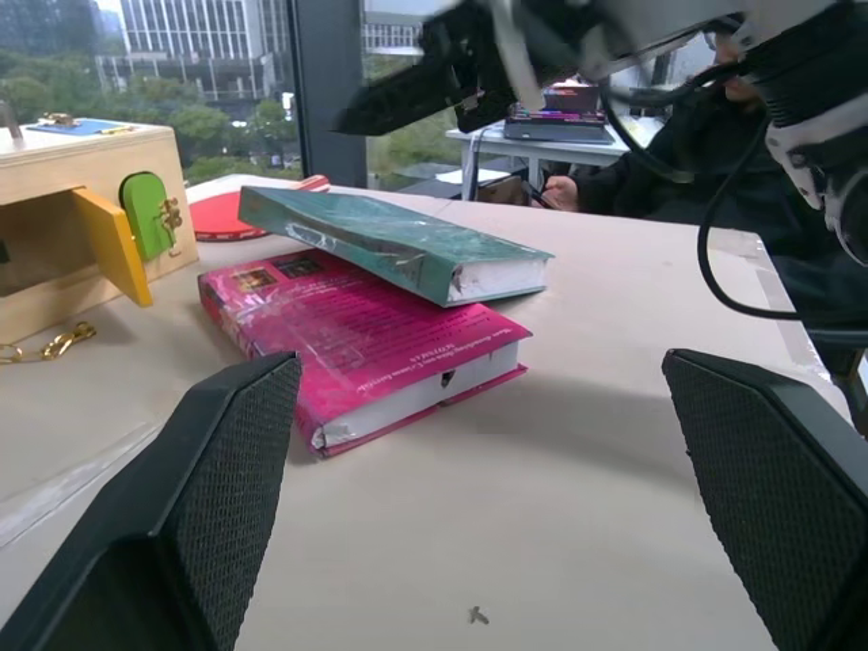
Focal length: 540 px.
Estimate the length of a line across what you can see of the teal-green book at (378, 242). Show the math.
Physical size ≈ 27.3 cm
Edge pixels: (240, 199), (536, 292)
Size in pixels = sqrt((536 - 240)^2 + (292 - 199)^2) = 310 px
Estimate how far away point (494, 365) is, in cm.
35.0
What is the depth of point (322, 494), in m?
0.261
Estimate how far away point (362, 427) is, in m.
0.294
